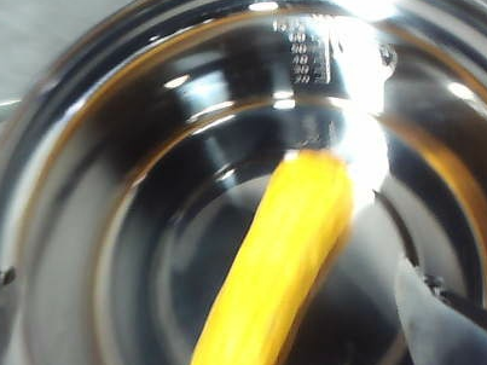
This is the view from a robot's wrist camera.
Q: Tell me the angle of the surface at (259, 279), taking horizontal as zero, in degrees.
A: 6 deg.
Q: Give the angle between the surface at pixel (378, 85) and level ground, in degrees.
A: 75 deg.
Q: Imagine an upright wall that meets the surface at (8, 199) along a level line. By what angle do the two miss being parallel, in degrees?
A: 36 deg.
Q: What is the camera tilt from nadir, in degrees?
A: 25 deg.
